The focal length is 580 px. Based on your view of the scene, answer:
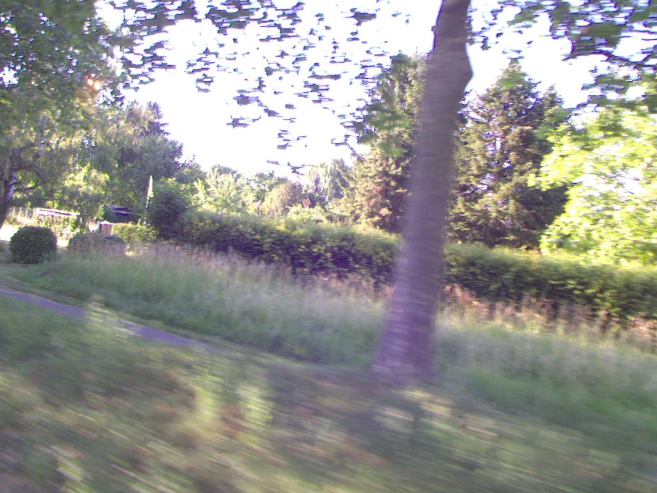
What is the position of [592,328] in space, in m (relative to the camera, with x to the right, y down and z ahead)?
(6.26, 1.87, 14.02)

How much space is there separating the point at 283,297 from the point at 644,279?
33.5 feet

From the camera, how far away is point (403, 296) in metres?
5.53

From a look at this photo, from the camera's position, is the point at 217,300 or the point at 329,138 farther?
the point at 217,300

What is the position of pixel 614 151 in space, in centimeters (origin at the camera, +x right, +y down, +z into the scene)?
(944, -300, 1948)

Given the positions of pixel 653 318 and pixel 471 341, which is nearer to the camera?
pixel 471 341

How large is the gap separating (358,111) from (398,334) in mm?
5390

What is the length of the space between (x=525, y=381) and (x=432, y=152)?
787 centimetres

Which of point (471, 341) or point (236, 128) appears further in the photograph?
point (471, 341)

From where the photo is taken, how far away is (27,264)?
23.1 metres

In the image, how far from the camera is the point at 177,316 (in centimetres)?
1474

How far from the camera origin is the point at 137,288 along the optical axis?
1755 cm

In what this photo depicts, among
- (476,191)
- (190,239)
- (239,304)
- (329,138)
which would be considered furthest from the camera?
(476,191)

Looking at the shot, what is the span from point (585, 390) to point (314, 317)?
6714 mm

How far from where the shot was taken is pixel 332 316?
1645 centimetres

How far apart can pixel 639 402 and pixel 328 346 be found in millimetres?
6314

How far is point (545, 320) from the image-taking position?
58.4ft

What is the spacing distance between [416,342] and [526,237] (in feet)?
107

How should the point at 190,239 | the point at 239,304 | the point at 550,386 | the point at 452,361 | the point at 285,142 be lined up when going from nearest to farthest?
the point at 285,142
the point at 550,386
the point at 452,361
the point at 239,304
the point at 190,239

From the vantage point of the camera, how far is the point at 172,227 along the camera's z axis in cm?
2736

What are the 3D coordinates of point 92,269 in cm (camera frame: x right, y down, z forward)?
(-798, 74, 1955)

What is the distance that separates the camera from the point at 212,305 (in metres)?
15.9

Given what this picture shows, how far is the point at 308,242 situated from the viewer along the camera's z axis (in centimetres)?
2232
